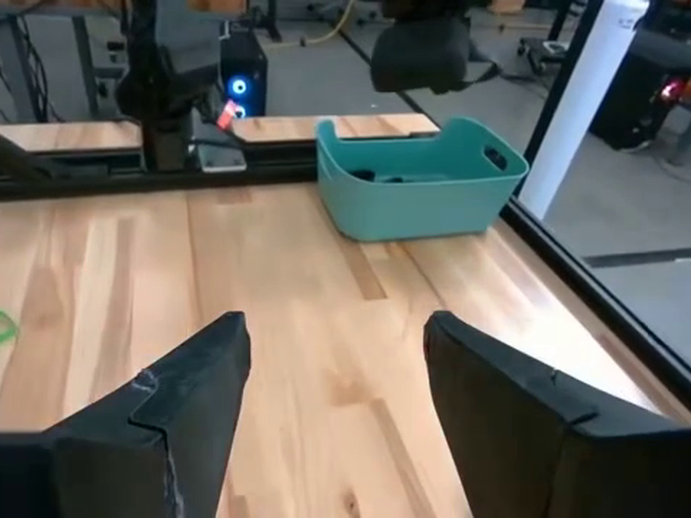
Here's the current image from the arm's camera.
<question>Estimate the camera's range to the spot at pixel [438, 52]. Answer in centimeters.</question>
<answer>About 30 centimetres</answer>
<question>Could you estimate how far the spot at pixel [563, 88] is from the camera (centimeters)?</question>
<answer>About 173 centimetres</answer>
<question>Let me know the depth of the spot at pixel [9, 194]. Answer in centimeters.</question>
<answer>About 45 centimetres</answer>
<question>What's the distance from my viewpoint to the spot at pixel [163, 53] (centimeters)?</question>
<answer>About 40 centimetres</answer>
